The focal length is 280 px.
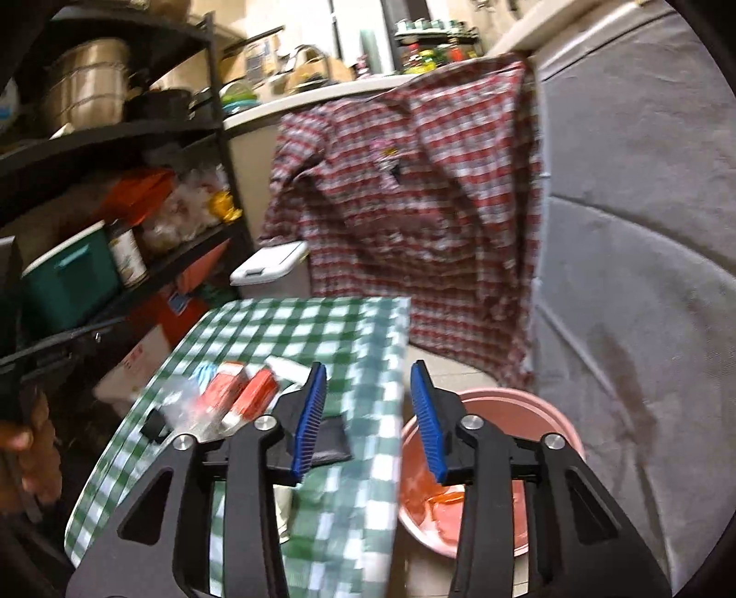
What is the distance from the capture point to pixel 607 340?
0.785 feet

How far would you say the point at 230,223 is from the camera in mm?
841

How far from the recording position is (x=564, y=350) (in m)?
0.345

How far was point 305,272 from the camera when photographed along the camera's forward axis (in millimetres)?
902

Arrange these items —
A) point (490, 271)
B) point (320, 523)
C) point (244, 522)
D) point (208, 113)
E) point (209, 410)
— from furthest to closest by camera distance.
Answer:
point (208, 113) > point (490, 271) > point (209, 410) > point (320, 523) > point (244, 522)

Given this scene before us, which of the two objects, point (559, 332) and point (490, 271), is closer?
point (559, 332)

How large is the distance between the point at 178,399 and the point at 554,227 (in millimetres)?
569

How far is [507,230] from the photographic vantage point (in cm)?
45.4

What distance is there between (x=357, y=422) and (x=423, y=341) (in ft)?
1.876

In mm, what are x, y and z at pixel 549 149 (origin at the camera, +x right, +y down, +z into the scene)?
(286, -240, 329)

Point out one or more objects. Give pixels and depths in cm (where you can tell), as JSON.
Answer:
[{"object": "white tube", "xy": [285, 365], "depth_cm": 42.7}, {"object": "pink bucket", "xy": [547, 415], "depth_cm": 31.6}, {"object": "crumpled clear plastic bag", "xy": [184, 405]}, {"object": "dark flat wrapper", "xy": [332, 440], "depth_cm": 29.9}]

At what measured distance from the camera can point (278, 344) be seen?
487 mm

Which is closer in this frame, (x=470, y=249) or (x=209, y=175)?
(x=470, y=249)

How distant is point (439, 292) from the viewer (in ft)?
2.549

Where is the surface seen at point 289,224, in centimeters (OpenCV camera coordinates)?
(-25.9, -25.3, 88.3)

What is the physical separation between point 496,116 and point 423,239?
36.6 cm

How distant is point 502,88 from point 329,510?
2.190ft

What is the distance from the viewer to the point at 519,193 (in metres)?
0.435
